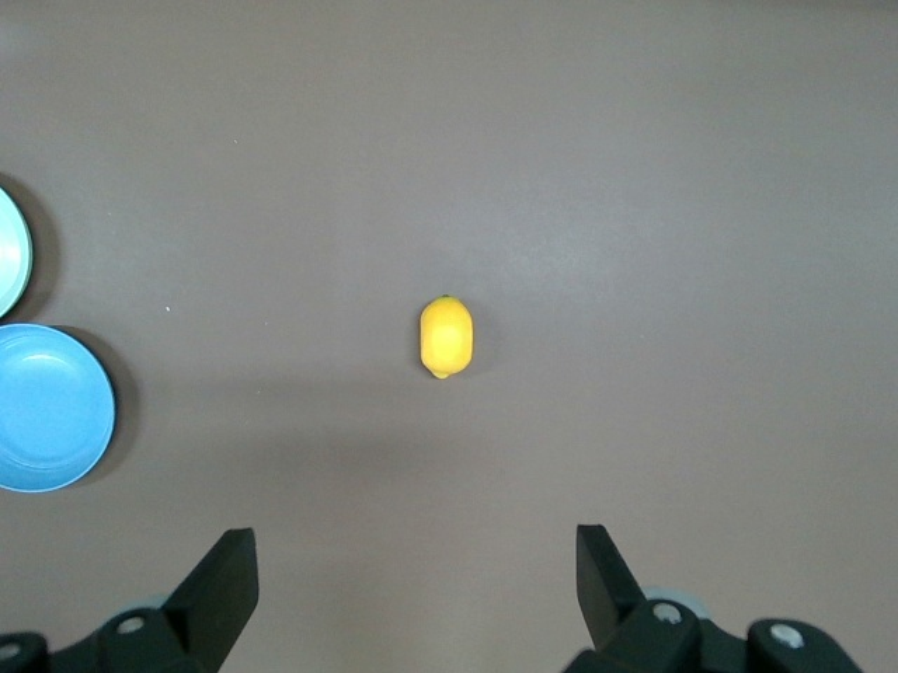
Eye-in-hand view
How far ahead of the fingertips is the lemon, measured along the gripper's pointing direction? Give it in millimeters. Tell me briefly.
Estimated 414 mm.
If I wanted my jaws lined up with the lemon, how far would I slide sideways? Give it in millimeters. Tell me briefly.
Close to 9 mm right.
